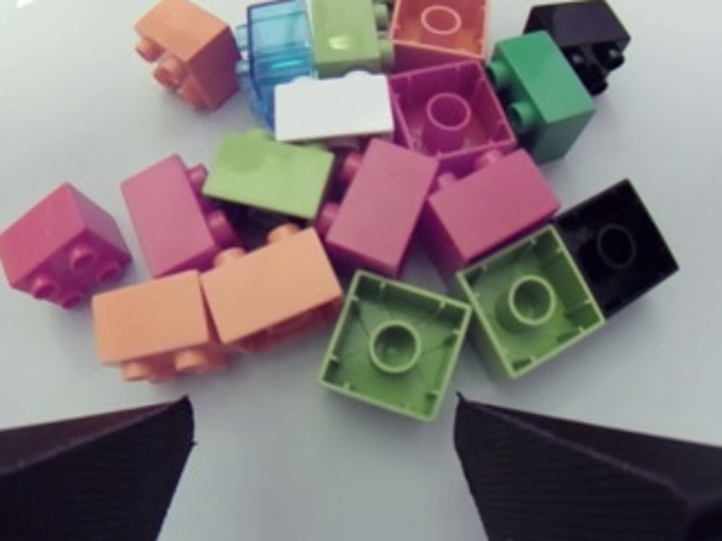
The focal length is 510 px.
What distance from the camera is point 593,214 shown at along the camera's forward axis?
0.137 meters

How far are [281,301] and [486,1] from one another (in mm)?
122

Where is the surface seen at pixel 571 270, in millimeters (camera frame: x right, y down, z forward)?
(57, 0, 128)

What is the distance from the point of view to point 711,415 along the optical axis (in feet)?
0.454

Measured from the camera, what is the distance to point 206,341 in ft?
0.390

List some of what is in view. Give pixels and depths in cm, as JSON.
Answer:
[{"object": "light green brick", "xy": [395, 341], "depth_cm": 13.0}]

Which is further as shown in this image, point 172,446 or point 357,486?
point 357,486

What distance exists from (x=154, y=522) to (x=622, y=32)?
190 millimetres

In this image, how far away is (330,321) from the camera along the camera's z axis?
5.67 inches

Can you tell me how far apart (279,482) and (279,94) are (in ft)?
0.367

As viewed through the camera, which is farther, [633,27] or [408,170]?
[633,27]

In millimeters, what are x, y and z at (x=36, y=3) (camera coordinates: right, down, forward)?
(-163, -140, 194)

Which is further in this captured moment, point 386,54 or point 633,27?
point 633,27

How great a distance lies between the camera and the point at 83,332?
15.0 centimetres

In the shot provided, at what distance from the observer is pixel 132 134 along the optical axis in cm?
16.9

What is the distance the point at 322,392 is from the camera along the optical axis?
14.5 cm

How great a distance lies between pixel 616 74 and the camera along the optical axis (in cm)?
17.2

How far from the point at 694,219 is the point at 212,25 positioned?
179mm
